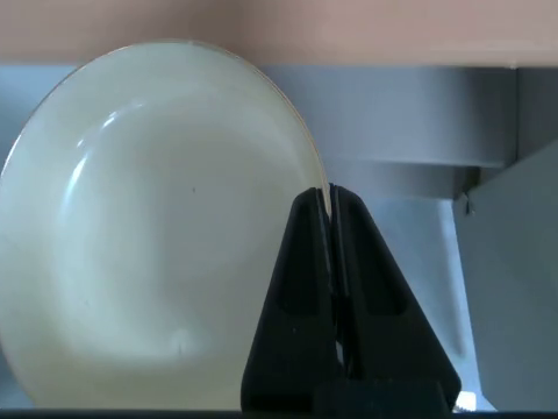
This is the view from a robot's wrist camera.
range to pixel (457, 327):
0.869 m
pixel (437, 250)/pixel (74, 35) farther from lens:
pixel (437, 250)
pixel (545, 35) camera distance:
0.176 m
pixel (463, 305) camera range:
0.868 m
pixel (448, 141) camera distance:
0.536 m
pixel (363, 33) camera distance:
0.200 m
